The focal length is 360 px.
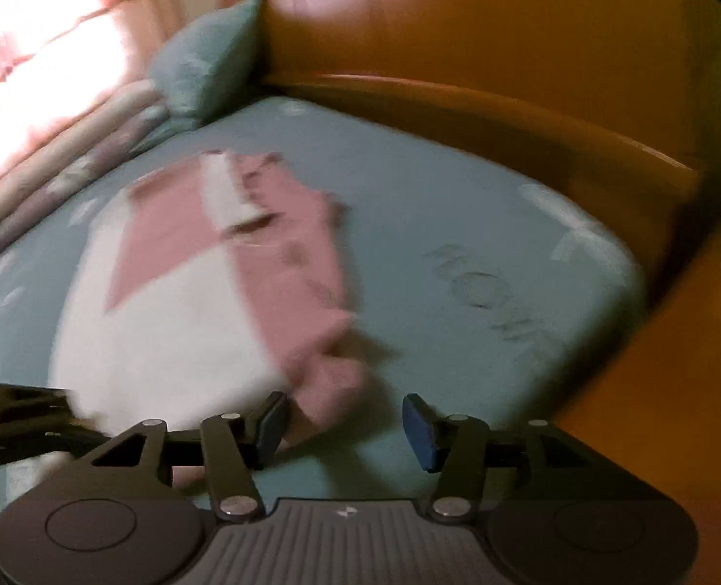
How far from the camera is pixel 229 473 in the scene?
0.063 m

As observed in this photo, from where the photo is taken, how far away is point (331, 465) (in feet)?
0.473

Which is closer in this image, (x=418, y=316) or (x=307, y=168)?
(x=418, y=316)

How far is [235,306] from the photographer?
0.662 feet

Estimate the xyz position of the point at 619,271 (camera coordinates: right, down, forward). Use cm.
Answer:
(17.1, -1.7, 19.4)

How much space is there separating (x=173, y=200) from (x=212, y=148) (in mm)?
260

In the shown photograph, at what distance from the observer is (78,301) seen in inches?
11.56

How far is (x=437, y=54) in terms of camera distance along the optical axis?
0.302 m

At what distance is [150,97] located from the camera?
80.5 cm

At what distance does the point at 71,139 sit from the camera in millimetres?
732

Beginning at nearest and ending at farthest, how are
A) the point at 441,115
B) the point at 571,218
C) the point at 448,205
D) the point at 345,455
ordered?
1. the point at 345,455
2. the point at 571,218
3. the point at 448,205
4. the point at 441,115

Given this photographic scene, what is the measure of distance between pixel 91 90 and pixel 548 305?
8.535 ft

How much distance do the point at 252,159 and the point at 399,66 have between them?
0.722 ft

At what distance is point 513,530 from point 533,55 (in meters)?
0.298

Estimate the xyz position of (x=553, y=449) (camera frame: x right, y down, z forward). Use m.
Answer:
(0.049, 0.039, 0.076)

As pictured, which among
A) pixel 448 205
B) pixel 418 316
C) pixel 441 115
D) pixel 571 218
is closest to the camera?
pixel 418 316

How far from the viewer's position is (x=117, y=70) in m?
1.572

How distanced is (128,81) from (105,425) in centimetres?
246.9

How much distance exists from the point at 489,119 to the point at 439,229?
0.409 feet

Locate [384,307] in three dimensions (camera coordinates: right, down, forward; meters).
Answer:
(0.013, 0.008, 0.207)

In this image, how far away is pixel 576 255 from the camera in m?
0.208

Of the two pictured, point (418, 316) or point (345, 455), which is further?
point (418, 316)

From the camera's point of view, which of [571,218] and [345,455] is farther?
[571,218]
